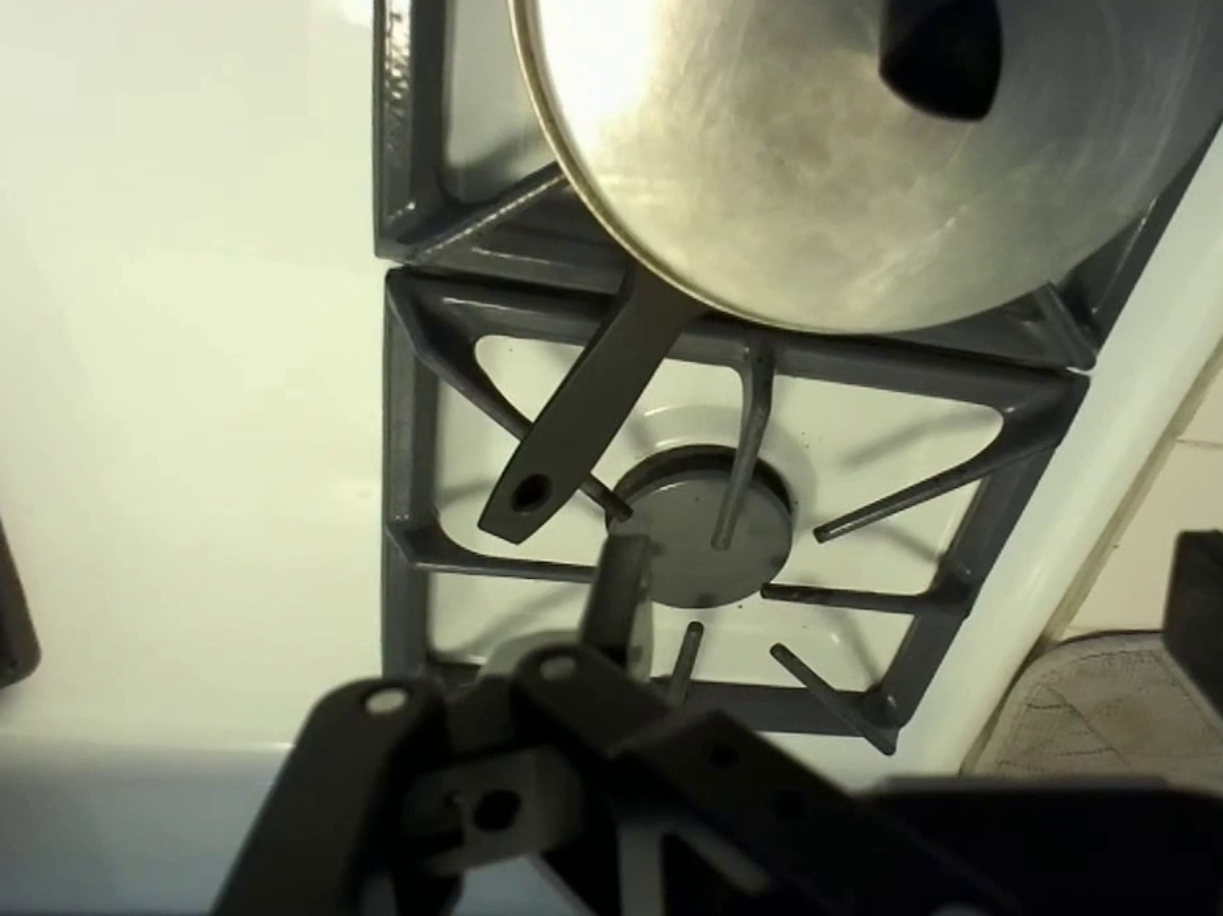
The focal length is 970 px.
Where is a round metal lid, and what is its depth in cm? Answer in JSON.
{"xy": [860, 141], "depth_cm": 20.9}
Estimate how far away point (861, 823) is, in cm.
8.2
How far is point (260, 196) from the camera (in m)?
0.313
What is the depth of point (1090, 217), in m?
0.225
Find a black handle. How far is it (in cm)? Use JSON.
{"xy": [590, 404], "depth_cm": 27.5}
